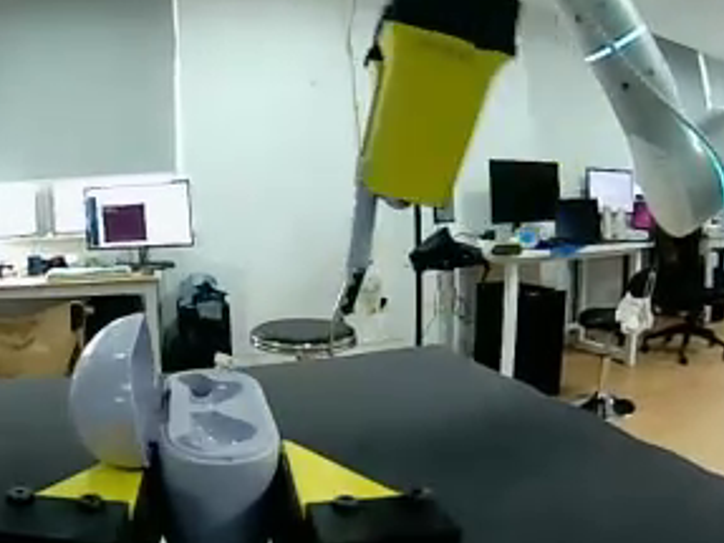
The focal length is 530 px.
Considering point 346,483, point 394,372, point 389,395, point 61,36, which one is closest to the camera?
point 346,483

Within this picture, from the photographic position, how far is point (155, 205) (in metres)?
2.496

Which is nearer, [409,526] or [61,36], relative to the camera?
[409,526]

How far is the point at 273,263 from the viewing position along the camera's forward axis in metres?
2.916

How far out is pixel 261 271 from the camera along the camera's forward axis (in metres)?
2.891

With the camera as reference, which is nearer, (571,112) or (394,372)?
(394,372)

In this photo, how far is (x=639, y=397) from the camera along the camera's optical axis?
2.386 m

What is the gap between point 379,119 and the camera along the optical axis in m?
0.108

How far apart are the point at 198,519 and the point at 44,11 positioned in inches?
126.62

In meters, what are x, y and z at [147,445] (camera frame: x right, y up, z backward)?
(-0.041, -0.035, -0.096)

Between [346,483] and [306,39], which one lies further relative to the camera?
[306,39]

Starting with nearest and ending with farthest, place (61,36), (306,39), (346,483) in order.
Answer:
(346,483) < (61,36) < (306,39)

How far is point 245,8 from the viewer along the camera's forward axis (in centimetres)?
278.2

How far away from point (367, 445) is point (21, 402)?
15.69 inches

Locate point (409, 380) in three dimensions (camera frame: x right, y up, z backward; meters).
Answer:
(0.062, -0.132, -0.645)

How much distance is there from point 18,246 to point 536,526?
286.9cm

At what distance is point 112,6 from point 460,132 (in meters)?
3.126

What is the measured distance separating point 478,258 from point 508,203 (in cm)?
71.2

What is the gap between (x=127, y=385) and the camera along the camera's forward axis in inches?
3.59

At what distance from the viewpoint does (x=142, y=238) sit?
2.479 meters

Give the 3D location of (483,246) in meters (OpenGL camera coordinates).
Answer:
(0.616, 0.120, -2.633)

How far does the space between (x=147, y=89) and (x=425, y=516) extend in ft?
9.724

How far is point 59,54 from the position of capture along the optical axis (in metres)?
2.409
